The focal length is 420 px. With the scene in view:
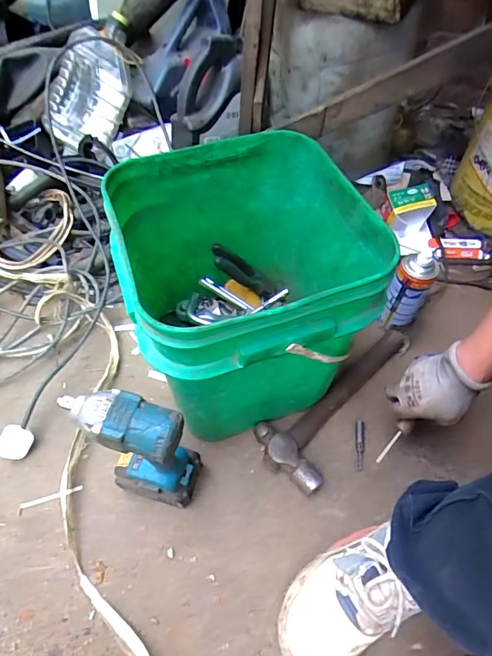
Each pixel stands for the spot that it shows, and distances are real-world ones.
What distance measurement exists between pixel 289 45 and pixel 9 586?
0.857m

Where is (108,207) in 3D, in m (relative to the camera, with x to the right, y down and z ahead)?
(-0.174, -0.152, 0.526)

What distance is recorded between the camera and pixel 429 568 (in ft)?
0.989

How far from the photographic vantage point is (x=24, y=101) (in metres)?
0.785

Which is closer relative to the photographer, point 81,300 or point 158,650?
point 158,650

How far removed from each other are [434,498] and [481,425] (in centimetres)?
34.8

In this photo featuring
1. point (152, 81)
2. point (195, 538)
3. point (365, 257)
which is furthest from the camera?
point (152, 81)

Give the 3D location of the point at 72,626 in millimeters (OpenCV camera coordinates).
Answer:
(-231, 396, 553)

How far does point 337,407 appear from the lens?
717mm

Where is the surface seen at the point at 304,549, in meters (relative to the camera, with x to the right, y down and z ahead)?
(0.086, 0.327, 0.616)

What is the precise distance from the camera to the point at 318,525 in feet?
2.079

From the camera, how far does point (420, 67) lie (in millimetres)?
536

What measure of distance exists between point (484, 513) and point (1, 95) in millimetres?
967

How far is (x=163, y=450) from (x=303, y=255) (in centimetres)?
39.9

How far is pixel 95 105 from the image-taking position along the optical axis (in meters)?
0.810

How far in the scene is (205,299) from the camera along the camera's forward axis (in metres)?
0.794

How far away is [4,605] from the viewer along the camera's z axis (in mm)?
559

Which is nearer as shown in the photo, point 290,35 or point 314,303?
point 314,303

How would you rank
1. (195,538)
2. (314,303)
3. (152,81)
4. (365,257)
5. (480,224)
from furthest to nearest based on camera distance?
(480,224)
(152,81)
(195,538)
(365,257)
(314,303)

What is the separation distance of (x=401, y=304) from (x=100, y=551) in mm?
621

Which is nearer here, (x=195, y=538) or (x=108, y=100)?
(x=195, y=538)

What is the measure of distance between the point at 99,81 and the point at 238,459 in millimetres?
719

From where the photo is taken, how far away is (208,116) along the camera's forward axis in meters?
0.771
